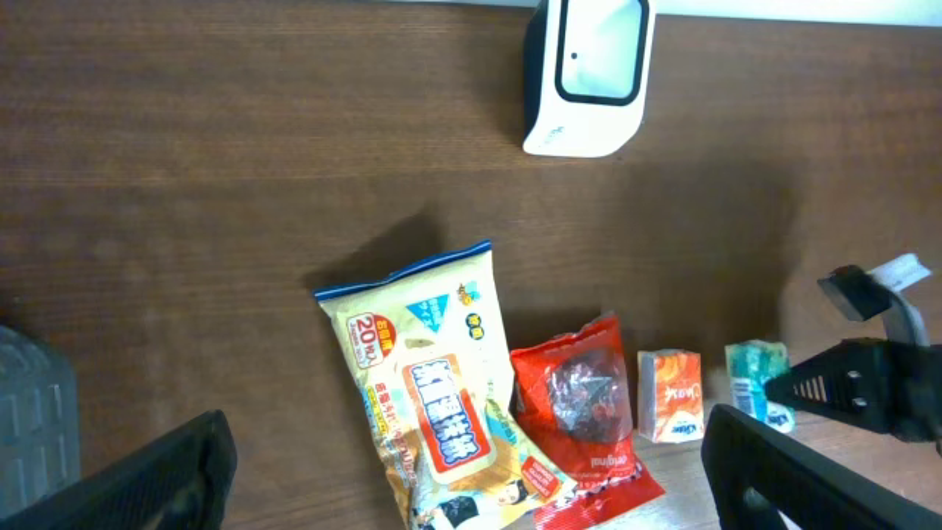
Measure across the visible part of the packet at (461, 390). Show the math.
Real size ≈ 11.2 cm
Opposite edges: (370, 423), (513, 372)
Apparent size = √((513 - 370)² + (423 - 372)²) = 152 px
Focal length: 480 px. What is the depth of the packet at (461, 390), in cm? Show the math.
Distance from the camera = focal length · real size / apparent size = 480 · 11.2 / 152 = 35.4 cm
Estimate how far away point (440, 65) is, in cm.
41.6
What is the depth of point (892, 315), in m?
0.375
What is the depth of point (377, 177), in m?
0.395
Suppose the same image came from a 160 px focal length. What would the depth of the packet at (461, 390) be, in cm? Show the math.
Distance from the camera = focal length · real size / apparent size = 160 · 11.2 / 152 = 11.8 cm
